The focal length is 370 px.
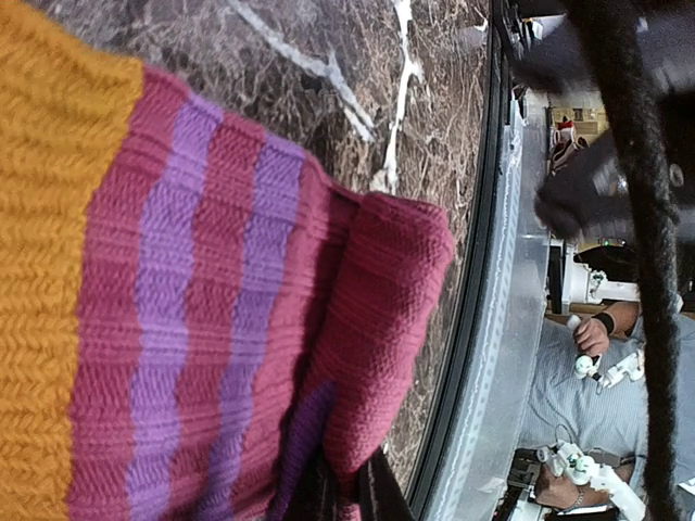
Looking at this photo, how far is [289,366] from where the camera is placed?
0.078m

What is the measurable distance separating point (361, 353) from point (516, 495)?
92.4 cm

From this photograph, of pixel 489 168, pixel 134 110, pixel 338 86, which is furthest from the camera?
pixel 489 168

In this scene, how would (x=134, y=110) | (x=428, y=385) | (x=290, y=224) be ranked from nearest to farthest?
(x=134, y=110)
(x=290, y=224)
(x=428, y=385)

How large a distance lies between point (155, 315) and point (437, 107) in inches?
6.21

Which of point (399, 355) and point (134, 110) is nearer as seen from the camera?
point (134, 110)

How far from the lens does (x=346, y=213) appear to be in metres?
0.092

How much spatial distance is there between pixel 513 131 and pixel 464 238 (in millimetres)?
168

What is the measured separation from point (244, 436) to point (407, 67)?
142 millimetres

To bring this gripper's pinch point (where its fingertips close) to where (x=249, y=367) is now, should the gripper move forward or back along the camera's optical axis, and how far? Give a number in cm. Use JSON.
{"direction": "back", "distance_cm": 2.5}

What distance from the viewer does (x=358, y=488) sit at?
2.84 inches

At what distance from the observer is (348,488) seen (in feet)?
0.239

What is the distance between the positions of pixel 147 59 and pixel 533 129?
49.5 cm

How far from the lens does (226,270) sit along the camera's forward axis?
0.059m

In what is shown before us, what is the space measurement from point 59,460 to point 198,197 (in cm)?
4.2

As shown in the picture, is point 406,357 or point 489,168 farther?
point 489,168

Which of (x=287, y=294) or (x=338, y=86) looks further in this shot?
(x=338, y=86)

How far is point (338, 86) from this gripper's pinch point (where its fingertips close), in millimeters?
104

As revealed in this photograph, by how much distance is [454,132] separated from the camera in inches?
7.16

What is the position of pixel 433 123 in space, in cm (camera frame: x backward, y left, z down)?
(-16.0, -4.4, -6.4)

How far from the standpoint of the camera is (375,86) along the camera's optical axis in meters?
0.118

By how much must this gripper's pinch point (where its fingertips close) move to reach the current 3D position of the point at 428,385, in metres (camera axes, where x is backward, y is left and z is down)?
(-0.084, -0.043, 0.010)

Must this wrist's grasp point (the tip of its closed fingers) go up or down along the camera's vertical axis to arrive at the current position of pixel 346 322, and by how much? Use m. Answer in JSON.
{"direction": "up", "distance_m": 0.038}

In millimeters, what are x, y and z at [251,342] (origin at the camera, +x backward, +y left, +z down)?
(-66, 16, 15)

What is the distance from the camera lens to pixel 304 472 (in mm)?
73

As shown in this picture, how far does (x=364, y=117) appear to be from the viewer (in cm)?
11.4

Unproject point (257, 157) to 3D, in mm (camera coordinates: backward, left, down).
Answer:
(-63, 14, -18)
